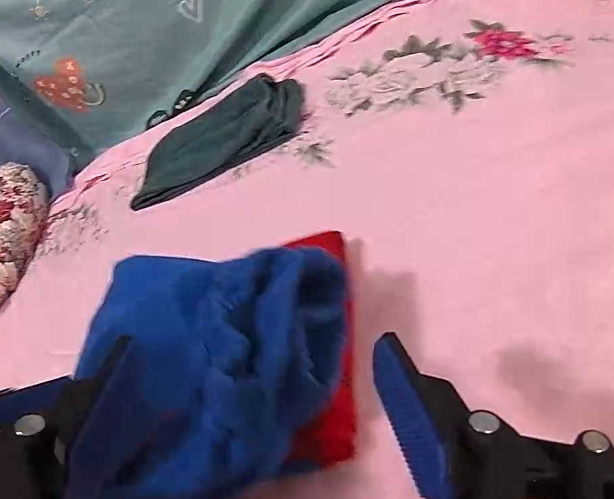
pink flowered sheet pixel:
(x=568, y=226)
